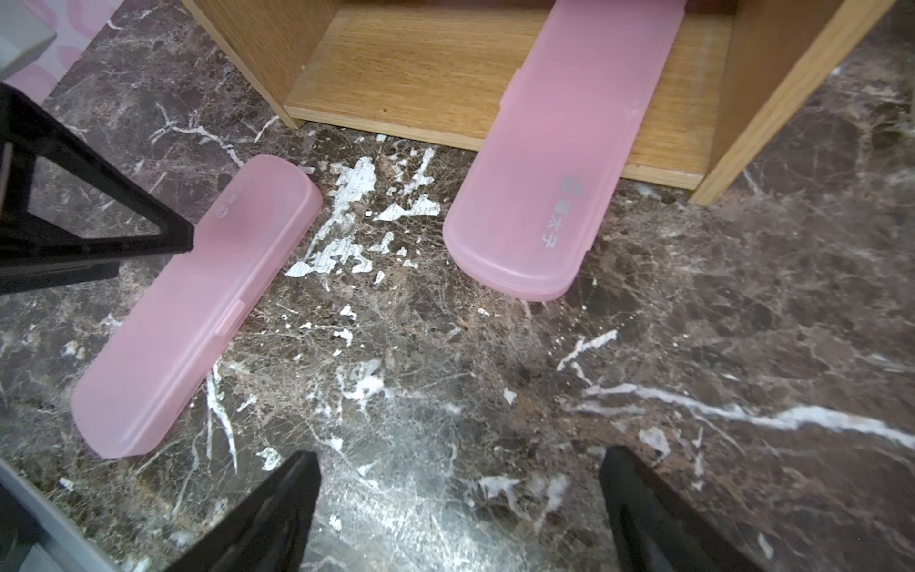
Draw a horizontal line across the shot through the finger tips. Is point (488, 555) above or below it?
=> In the shot, point (488, 555) is below the finger tips.
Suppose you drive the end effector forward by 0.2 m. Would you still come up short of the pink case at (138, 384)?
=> no
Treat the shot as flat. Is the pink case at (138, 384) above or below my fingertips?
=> The pink case at (138, 384) appears above the fingertips in the shot.
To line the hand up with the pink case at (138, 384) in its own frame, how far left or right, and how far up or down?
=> The alignment correction needed for the pink case at (138, 384) in the tool frame is 20.8 cm left and 5.9 cm down.
